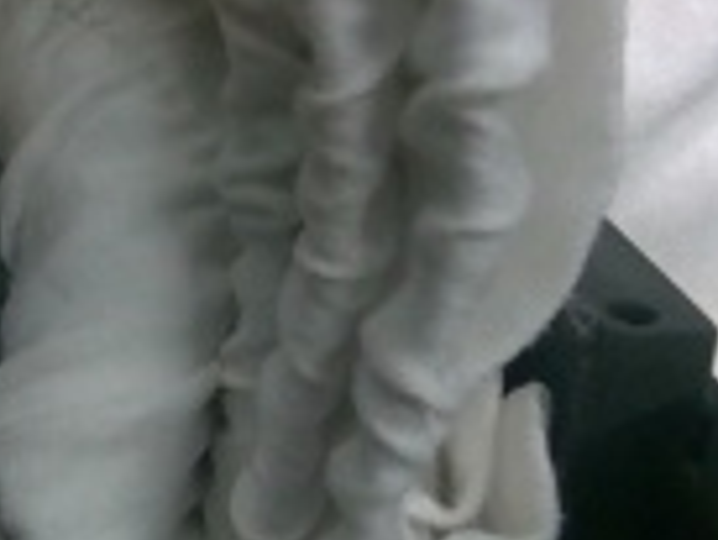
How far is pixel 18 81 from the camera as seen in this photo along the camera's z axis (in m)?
0.09

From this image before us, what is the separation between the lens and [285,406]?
69 millimetres

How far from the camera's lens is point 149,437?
0.238 feet

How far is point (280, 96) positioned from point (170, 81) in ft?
0.04

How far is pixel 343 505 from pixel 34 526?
1.9 centimetres

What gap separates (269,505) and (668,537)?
0.090 feet

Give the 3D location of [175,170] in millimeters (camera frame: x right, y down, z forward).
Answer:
(-13, -7, 77)

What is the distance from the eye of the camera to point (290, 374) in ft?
0.23

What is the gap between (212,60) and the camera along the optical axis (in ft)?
0.26

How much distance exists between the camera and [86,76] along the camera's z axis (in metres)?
0.08

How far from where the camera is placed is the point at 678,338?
78 millimetres

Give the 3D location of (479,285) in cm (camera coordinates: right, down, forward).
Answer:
(0.6, 0.1, 6.4)

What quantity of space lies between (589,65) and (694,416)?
0.03 meters

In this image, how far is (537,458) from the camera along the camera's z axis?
0.247ft

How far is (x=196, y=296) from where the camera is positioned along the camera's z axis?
7.5 centimetres

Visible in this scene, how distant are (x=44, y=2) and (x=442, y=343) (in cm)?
4.3

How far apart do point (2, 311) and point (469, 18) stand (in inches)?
1.58

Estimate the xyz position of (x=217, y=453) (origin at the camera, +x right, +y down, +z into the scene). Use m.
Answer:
(-0.009, 0.012, 0.075)
